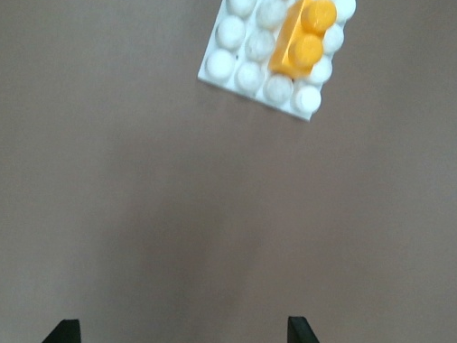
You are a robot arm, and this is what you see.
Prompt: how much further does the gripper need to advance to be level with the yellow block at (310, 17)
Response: 6.1 in

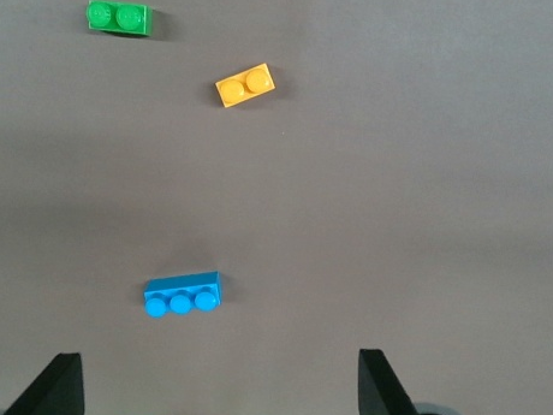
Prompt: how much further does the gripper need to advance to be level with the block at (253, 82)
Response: 14.7 in

